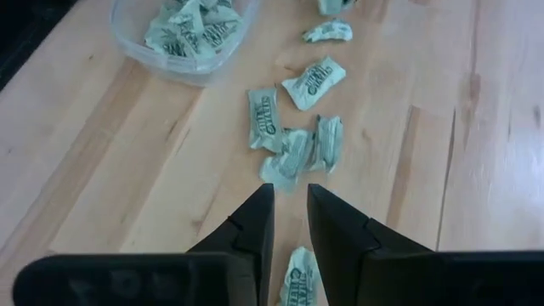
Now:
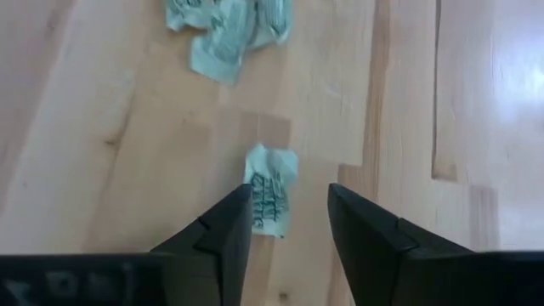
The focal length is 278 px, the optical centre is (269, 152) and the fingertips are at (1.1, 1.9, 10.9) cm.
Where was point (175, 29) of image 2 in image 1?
[254, 148]
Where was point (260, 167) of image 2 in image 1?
[299, 264]
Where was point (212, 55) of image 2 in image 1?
[277, 171]
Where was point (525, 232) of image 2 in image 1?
out of view
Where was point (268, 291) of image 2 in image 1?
out of view
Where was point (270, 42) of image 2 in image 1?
[321, 170]
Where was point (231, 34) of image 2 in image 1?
[293, 158]
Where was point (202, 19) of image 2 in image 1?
[275, 145]
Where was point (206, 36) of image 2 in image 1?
[276, 157]
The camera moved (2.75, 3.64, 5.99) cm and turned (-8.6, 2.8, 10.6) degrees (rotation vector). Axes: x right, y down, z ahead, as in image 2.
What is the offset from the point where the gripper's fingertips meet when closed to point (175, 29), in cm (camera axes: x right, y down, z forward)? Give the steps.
Match in image 1: (254, 148)
Lens distortion: small
With the camera's turn undone = (254, 148) rotated by (8.6, -2.8, -10.6) degrees = (236, 110)
Parallax in y = 110 − 29 = 81 px
Pixels from centre = 110 − 152 = -42 px
Depth = (focal length × move down − pixels from centre × move ahead) / parallax = (278 × 3.64 − (-42) × 5.99) / 81 = (1011.92 − (-251.58)) / 81 = 1263.5 / 81 = 15.6 cm
Right of the camera = (x − centre x) × depth / focal length = (175 − 269) × 15.6 / 278 = -5.3 cm
Down from the camera = (y − centre y) × depth / focal length = (29 − 152) × 15.6 / 278 = -6.9 cm
Offset = (right, down, depth) − fingertips = (-5.3, -6.9, 15.6) − (1.1, 1.9, 10.9) = (-6.4, -8.8, 4.7) cm
Would closing now pinch that exact spot? no
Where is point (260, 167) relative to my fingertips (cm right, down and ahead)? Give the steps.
Match in image 1: (299, 264)
Lens distortion: small
With the camera's turn undone = (299, 264) rotated by (8.6, -2.8, -10.6) degrees = (300, 212)
Parallax in y = 212 − 167 = 45 px
Pixels from centre = 212 − 152 = 60 px
Depth = (focal length × move down − pixels from centre × move ahead) / parallax = (278 × 3.64 − 60 × 5.99) / 45 = (1011.92 − 359.4) / 45 = 652.52 / 45 = 14.5 cm
Right of the camera = (x − centre x) × depth / focal length = (260 − 269) × 14.5 / 278 = -0.5 cm
Down from the camera = (y − centre y) × depth / focal length = (167 − 152) × 14.5 / 278 = 0.8 cm
Offset = (right, down, depth) − fingertips = (-0.5, 0.8, 14.5) − (1.1, 1.9, 10.9) = (-1.6, -1.1, 3.6) cm
Would closing now pinch that exact spot? no
